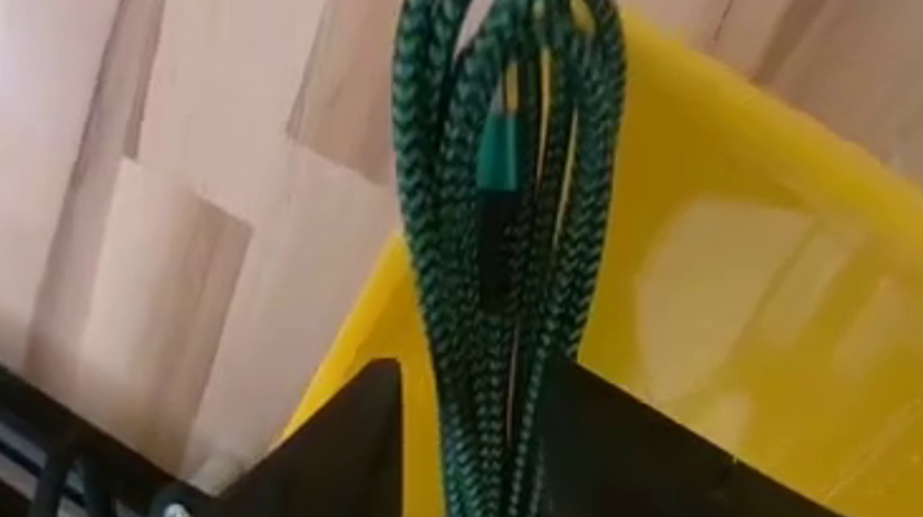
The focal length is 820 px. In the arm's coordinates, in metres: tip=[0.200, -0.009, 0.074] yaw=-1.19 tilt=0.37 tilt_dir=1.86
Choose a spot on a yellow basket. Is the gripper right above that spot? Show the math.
Yellow basket: pixel (825, 319)
Going straight down, the gripper lands at: (478, 401)
Error right in the picture ≈ 0.051 m
Error up in the picture ≈ -0.014 m, ignoring height (the point only appears above the landing spot because of the viewpoint)
Picture right, in the arm's axes = (cos(yaw), sin(yaw)) = (cos(-1.19), sin(-1.19)) = (0.372, -0.928)
Picture up, in the arm's axes = (-sin(yaw), cos(yaw)) = (0.928, 0.372)
Move = error right × picture right + error up × picture up = 0.051 × (0.372, -0.928) + (-0.014) × (0.928, 0.372) = (0.006, -0.053) m
Target = tip + move = (0.200, -0.009) + (0.006, -0.053) = (0.206, -0.062) m
Length of the move = √(0.006² + (-0.053)²) = 0.053 m
Lined up (within 0.02 m)? 0.053 ≥ 0.02, so no
